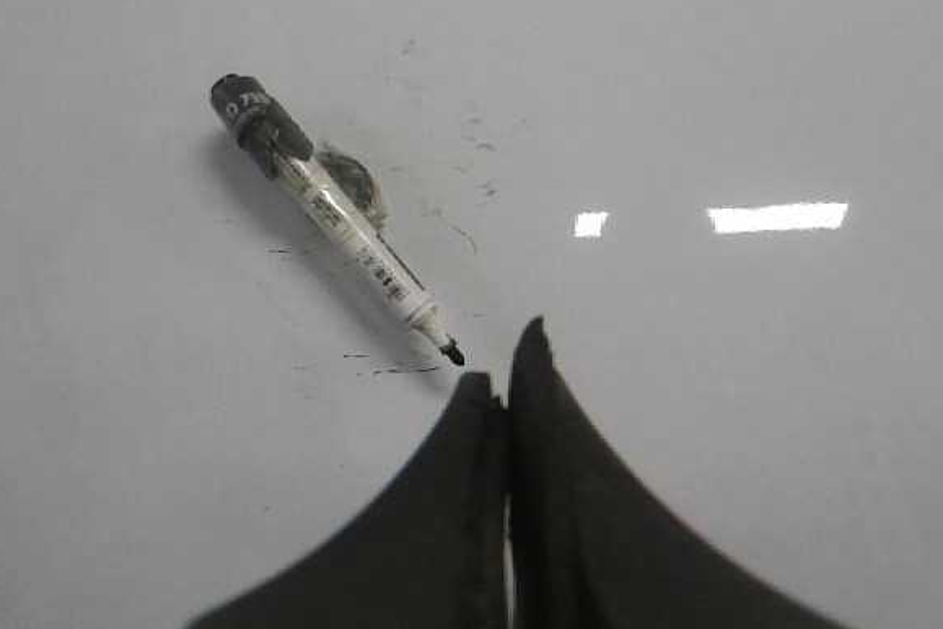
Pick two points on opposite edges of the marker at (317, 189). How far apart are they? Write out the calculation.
Real size ≈ 13.1 cm
Endpoints: (218, 81), (454, 339)
Apparent size = √((454 - 218)² + (339 - 81)²) = 350 px
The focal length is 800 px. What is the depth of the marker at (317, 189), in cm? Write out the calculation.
Distance = focal length × real size / apparent size = 800 × 13.1 / 350 = 29.9 cm
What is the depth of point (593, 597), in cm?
6.5
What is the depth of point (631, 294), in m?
0.317
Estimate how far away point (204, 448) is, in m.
0.312
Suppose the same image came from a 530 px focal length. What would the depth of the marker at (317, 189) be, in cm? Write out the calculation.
Distance = focal length × real size / apparent size = 530 × 13.1 / 350 = 19.8 cm
